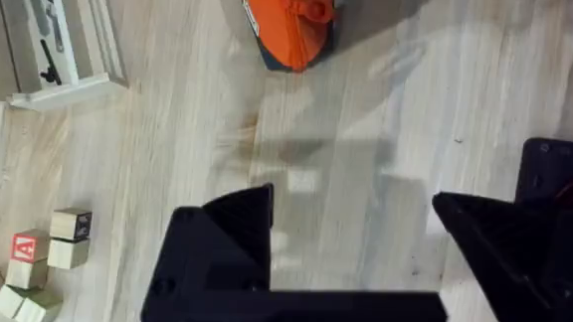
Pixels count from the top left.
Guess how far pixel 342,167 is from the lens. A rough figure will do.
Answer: Around 0.41m.
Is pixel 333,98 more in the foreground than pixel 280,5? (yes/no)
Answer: No.
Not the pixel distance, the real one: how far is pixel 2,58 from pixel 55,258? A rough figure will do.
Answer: Around 0.23m.
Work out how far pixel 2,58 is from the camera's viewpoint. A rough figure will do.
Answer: Around 0.38m.
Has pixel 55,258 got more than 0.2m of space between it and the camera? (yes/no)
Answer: Yes.
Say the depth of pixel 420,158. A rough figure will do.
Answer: Around 0.41m.
